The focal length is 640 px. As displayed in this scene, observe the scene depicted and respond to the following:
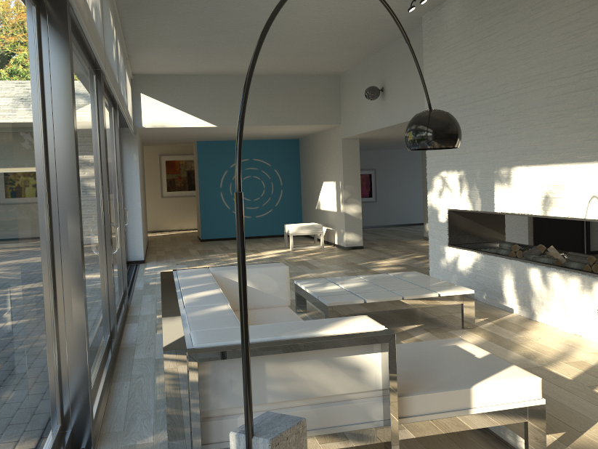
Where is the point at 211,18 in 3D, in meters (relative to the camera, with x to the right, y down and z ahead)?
(-0.96, -2.25, 7.05)

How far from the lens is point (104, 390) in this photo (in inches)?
149

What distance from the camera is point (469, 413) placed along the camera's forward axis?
2.61 meters

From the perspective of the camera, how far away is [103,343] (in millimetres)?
4358

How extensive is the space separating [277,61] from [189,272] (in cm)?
600

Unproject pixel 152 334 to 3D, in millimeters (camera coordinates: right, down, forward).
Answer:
(-1228, 922, 5460)

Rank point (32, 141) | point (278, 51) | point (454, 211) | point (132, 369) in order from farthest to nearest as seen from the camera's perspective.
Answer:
point (278, 51) > point (454, 211) > point (132, 369) > point (32, 141)

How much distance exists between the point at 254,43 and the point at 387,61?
1850 mm

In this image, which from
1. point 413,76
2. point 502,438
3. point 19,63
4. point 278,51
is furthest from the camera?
point 278,51

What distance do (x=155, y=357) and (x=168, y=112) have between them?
6559mm

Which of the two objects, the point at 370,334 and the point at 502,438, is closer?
the point at 370,334

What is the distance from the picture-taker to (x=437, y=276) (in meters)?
7.19

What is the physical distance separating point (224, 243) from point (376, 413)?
11320mm

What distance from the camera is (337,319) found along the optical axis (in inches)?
106

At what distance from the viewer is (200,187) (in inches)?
556

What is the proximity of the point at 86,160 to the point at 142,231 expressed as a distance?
7.10m

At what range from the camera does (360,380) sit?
2.51m

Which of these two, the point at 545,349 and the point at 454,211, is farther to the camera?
the point at 454,211

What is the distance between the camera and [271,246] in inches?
492

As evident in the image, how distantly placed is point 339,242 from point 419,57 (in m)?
4.66

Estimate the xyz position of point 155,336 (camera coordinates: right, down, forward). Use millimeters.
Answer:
(-1179, 925, 5373)

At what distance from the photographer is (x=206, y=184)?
14.2 m

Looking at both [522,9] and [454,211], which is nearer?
[522,9]
